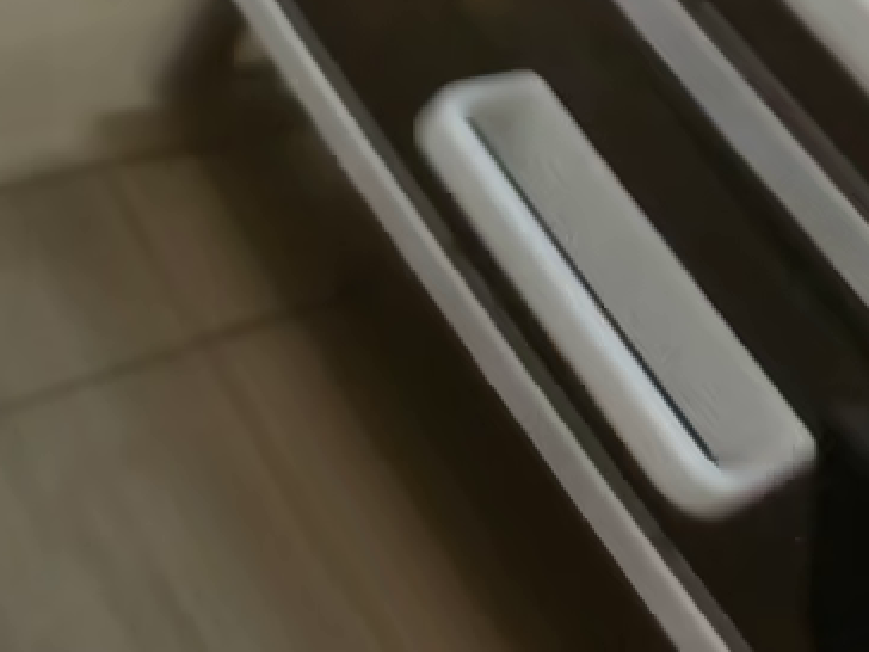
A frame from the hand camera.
The drawer at pixel column 53, row 330 - right of the hand or not? Answer yes or no.
Answer:
No.
How far must the end effector move forward until its tips are level with the drawer at pixel column 53, row 330?
Answer:
0.260 metres.
